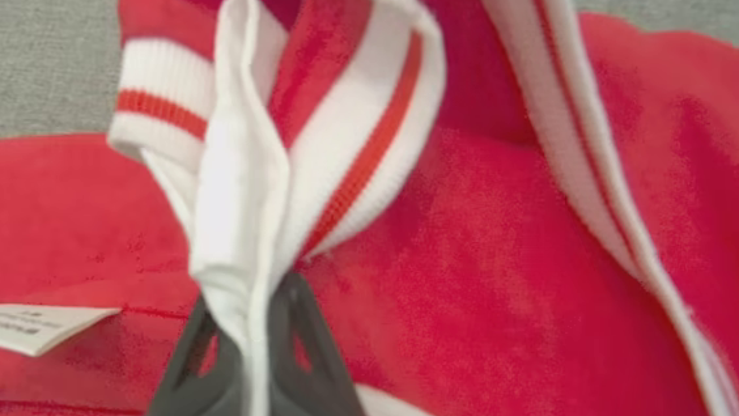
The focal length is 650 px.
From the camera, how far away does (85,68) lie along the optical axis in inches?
8.13

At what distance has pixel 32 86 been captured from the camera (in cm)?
20.5

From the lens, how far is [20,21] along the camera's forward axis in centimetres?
21.8

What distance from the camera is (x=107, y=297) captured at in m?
0.158

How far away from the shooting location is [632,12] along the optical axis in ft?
0.676

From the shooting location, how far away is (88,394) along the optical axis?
155mm
